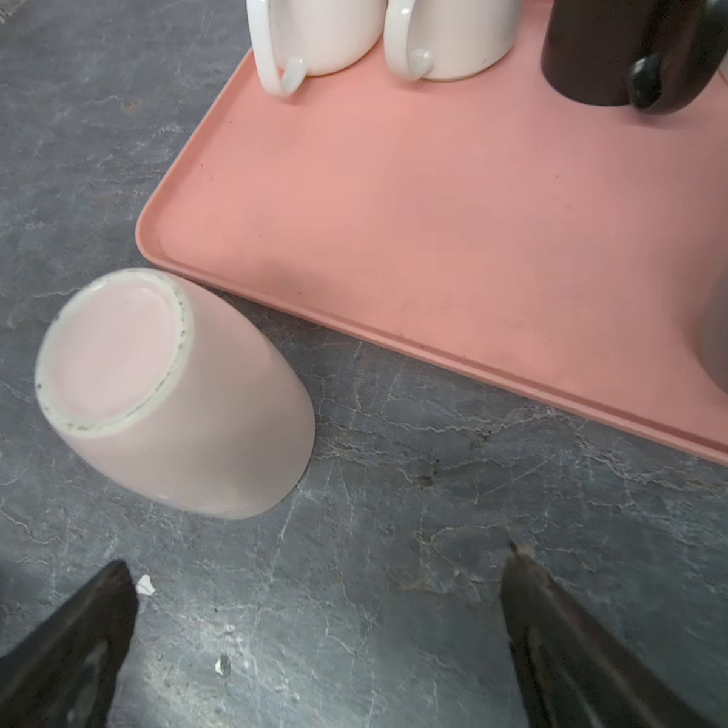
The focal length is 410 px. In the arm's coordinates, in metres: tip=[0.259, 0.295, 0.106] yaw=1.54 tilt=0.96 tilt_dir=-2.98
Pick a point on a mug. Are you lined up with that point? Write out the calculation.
Mug: at (171, 390)
Spot straight below the gripper: (368, 578)
Error right in the picture ~ -0.039 m
Error up in the picture ~ 0.046 m
Picture right, in the arm's axes = (cos(yaw), sin(yaw)) = (cos(1.54), sin(1.54)) = (0.031, 1.000)
Picture up, in the arm's axes = (-sin(yaw), cos(yaw)) = (-1.000, 0.031)
Move = error right * picture right + error up * picture up = -0.039 * (0.031, 1.000) + 0.046 * (-1.000, 0.031) = (-0.047, -0.038) m
Target = tip + move = (0.259, 0.295) + (-0.047, -0.038) = (0.212, 0.257) m
Distance to move = sqrt((-0.047)**2 + (-0.038)**2) = 0.060 m
Lined up (within 0.02 m)? 0.060 >= 0.02, so no
